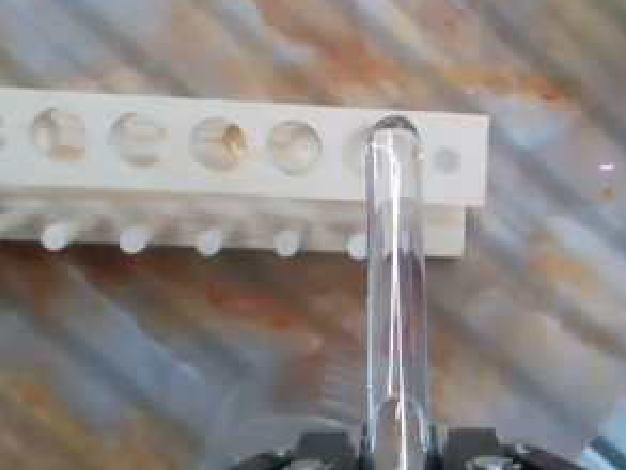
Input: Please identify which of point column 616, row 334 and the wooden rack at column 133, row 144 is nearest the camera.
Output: The wooden rack at column 133, row 144
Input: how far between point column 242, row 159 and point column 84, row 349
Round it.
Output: 15 cm
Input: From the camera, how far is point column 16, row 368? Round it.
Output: 47 cm
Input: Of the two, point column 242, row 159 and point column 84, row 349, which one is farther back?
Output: Point column 84, row 349
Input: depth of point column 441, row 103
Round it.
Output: 44 cm
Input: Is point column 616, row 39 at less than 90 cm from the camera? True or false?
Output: True
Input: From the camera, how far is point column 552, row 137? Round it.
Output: 44 cm
